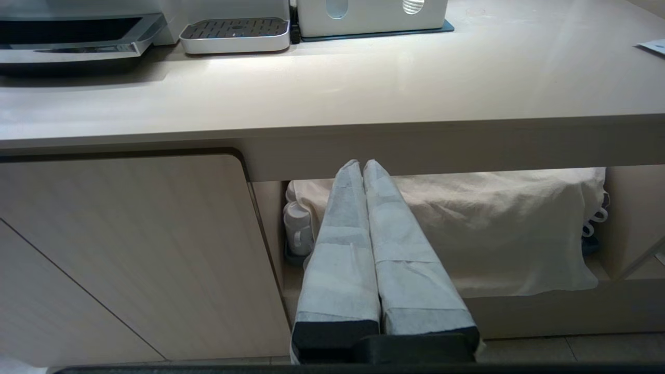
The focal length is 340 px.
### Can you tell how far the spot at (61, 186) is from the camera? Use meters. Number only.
0.490

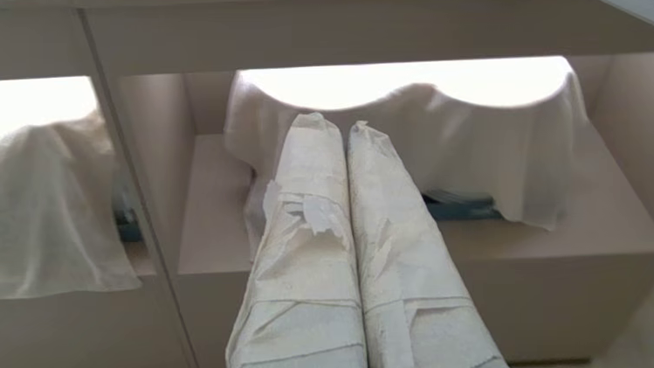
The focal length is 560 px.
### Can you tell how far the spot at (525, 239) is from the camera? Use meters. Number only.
0.952

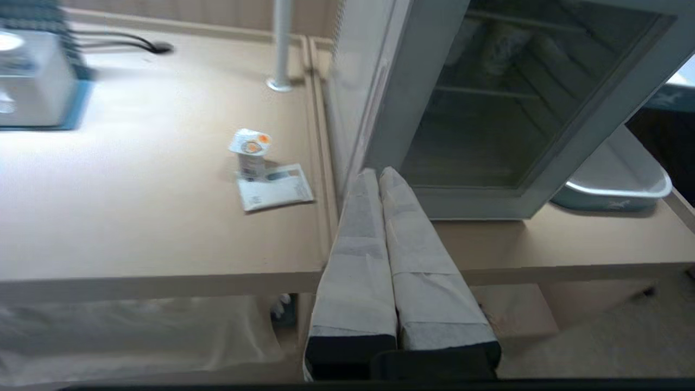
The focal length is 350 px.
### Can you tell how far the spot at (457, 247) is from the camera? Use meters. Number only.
0.624

